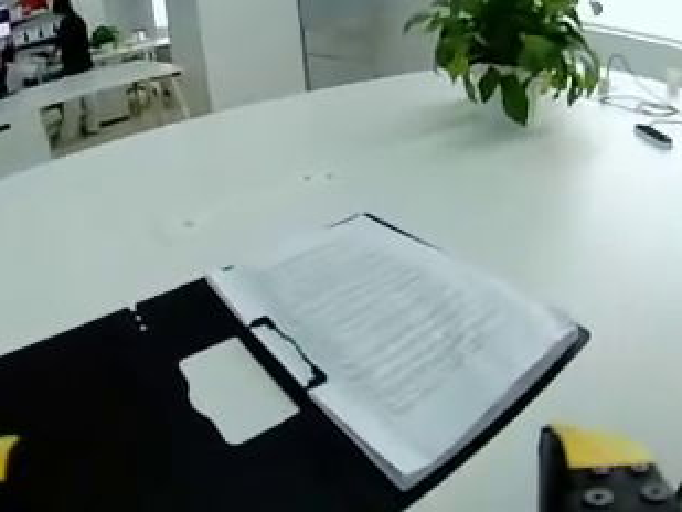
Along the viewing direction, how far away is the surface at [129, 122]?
Roughly 4.12 m from the viewpoint.
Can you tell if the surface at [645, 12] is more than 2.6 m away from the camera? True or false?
False.
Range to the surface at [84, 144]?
3.64 m or so.
